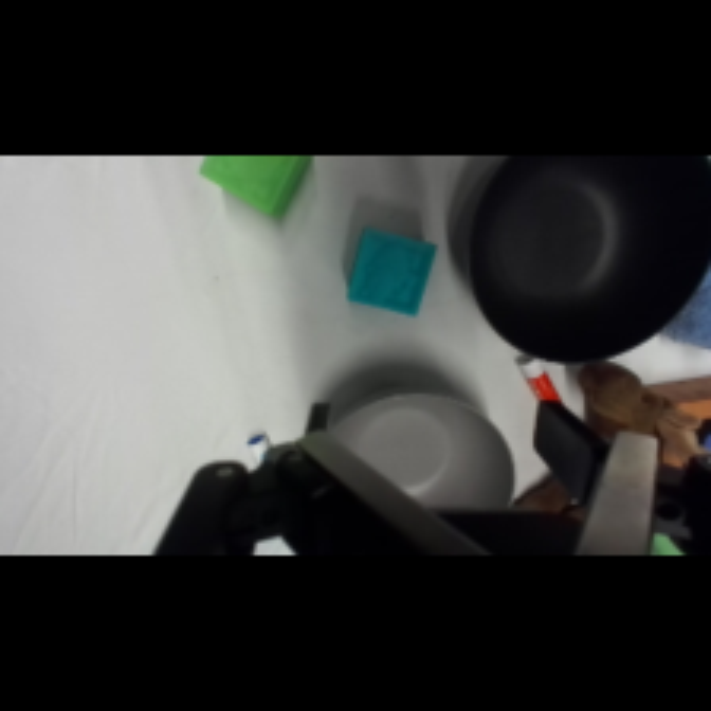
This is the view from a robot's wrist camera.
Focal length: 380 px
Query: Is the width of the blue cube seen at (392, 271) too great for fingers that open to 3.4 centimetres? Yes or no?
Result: yes
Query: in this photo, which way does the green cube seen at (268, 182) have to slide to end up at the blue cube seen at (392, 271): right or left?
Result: right
